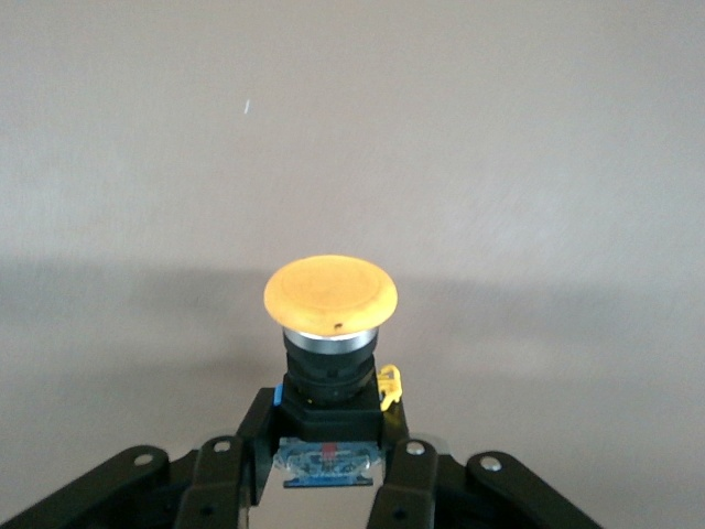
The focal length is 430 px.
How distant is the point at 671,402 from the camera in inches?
10.10

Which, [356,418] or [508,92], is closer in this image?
[356,418]

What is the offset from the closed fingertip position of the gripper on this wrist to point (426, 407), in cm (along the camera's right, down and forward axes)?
(5.0, 1.5, 7.5)

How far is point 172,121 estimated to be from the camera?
218 millimetres

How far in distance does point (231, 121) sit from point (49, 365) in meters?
0.156

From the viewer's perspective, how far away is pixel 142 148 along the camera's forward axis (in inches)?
8.55

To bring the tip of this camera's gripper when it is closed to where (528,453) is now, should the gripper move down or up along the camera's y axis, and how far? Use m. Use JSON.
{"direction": "down", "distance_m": 0.045}

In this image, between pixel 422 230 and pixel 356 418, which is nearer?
pixel 356 418

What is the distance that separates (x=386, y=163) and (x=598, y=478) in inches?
8.85

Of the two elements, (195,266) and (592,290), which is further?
(592,290)

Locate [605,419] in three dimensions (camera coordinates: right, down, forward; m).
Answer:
(0.148, 0.089, 0.252)

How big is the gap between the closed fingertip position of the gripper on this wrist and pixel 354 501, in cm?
9.9

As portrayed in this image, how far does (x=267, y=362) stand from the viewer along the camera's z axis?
0.228 meters

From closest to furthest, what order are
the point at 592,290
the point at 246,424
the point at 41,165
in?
the point at 246,424 → the point at 41,165 → the point at 592,290

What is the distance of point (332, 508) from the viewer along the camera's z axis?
0.773 ft

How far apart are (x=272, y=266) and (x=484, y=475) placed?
153 mm

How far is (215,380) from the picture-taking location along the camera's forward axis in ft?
0.740

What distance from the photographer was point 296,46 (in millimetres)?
223

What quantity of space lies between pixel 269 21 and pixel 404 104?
3.24 inches

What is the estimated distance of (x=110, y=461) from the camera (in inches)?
4.29

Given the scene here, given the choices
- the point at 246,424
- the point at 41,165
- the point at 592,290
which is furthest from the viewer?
the point at 592,290

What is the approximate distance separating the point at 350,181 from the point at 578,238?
135 mm

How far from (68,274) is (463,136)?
8.65 inches

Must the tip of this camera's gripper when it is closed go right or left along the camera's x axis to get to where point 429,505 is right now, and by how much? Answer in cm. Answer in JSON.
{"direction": "right", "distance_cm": 2.5}

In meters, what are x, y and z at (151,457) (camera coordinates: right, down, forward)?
(-0.053, 0.049, 0.110)

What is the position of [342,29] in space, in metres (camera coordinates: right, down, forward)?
(-0.007, -0.127, 0.225)

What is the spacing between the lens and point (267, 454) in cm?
14.0
